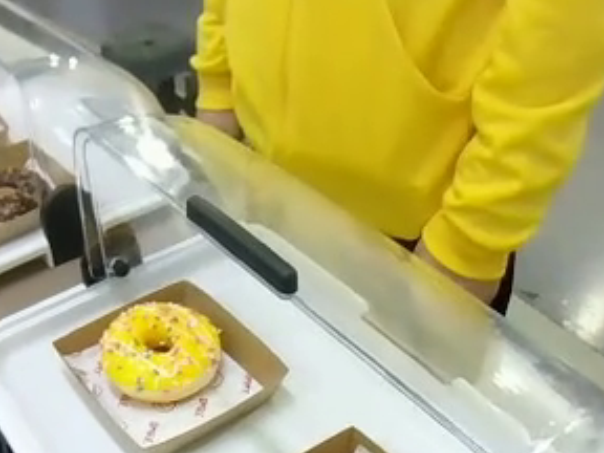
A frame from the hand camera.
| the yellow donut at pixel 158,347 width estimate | 4 inches |
